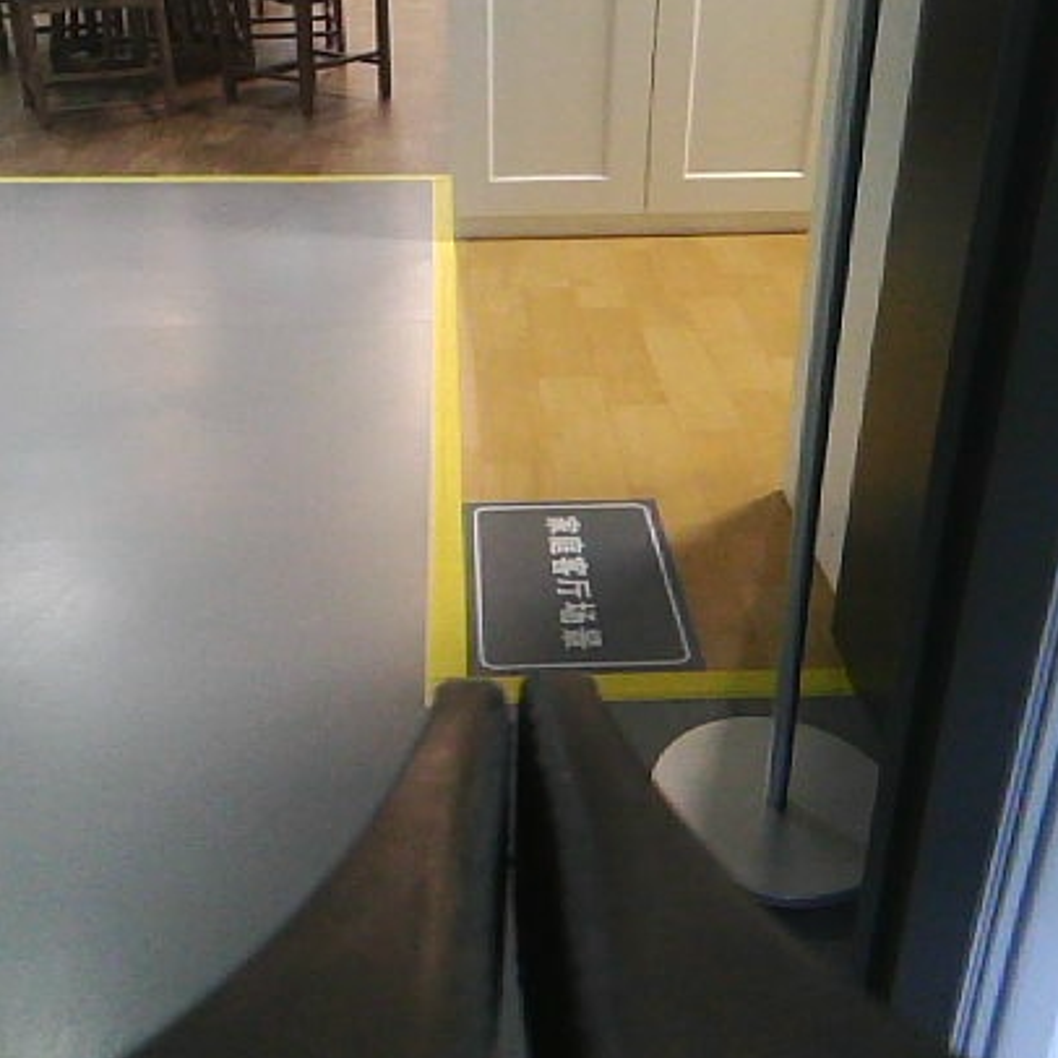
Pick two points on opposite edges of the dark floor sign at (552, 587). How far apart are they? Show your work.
Actual span ≈ 29.3 cm
Edge pixels: (472, 590), (678, 584)
Span in pixels = √((678 - 472)² + (590 - 584)²) = 206 px
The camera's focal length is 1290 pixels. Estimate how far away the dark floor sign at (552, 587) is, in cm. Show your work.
Depth = focal length · actual span / span in pixels = 1290 · 29.3 / 206 = 183.5 cm
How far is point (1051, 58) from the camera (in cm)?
47.2
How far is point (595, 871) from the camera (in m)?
0.084
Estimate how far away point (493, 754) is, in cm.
10.1
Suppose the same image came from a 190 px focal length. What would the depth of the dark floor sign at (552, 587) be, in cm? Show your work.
Depth = focal length · actual span / span in pixels = 190 · 29.3 / 206 = 27.0 cm
